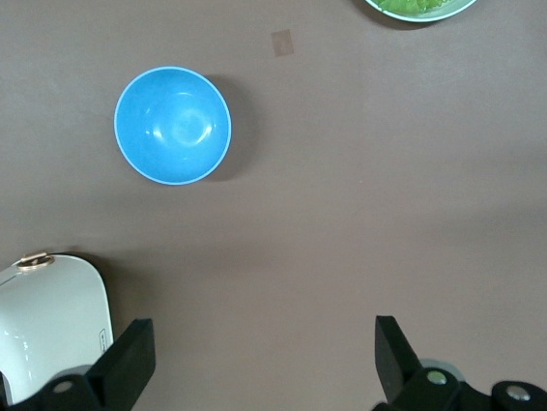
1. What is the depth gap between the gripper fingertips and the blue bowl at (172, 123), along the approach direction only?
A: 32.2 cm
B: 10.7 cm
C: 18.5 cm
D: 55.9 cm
A
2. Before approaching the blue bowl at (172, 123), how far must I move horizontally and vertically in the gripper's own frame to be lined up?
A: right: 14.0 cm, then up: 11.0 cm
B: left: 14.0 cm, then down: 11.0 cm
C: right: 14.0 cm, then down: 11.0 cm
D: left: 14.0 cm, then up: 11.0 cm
D
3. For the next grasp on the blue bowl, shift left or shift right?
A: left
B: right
A
